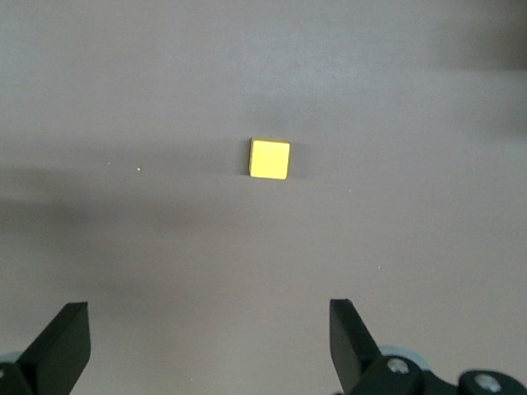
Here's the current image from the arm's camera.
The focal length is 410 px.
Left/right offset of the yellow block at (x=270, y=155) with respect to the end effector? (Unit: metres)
That's 0.06 metres right.
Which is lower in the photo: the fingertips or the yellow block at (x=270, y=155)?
In the photo, the fingertips appear lower than the yellow block at (x=270, y=155).
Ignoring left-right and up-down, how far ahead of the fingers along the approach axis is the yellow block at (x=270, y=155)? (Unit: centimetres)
39 centimetres or so.
